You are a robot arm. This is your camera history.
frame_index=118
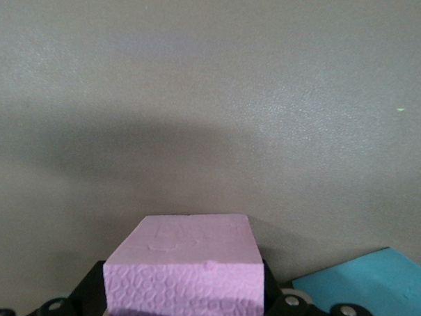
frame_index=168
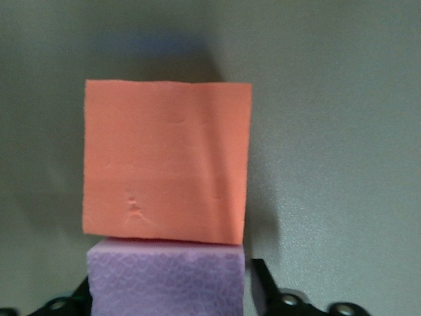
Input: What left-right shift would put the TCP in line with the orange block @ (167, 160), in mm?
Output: 2 to the left
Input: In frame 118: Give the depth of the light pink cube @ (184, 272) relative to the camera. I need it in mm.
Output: 98
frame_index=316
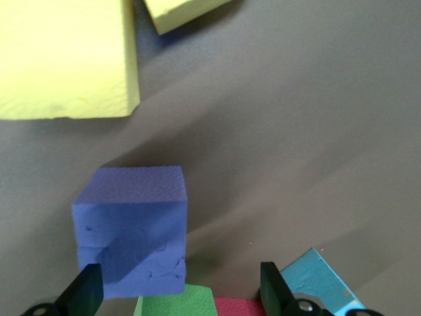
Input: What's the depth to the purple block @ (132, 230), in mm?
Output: 142
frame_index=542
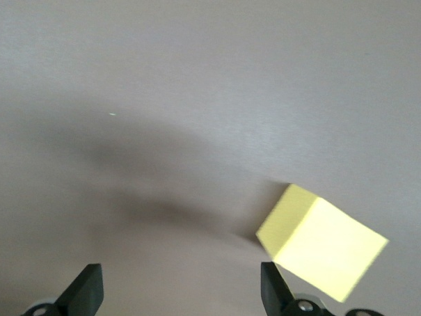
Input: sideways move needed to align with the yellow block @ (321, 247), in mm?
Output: 102 to the right
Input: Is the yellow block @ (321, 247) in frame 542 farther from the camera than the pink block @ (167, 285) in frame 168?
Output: Yes
